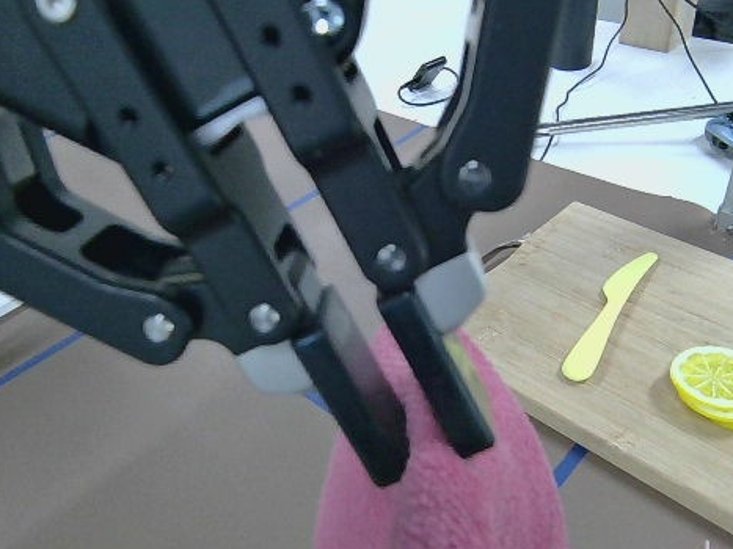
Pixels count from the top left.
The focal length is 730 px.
the point at (454, 427) or the point at (729, 330) farther away - the point at (729, 330)
foreground pick, the point at (490, 441) vs the point at (614, 52) - the point at (490, 441)
viewer distance to the point at (427, 537) - 5.7 in
the point at (284, 366) observed depth - 5.6 in
camera range to the point at (542, 163) - 31.1 in
spatial distance the point at (490, 441) to the point at (427, 537) - 0.9 in
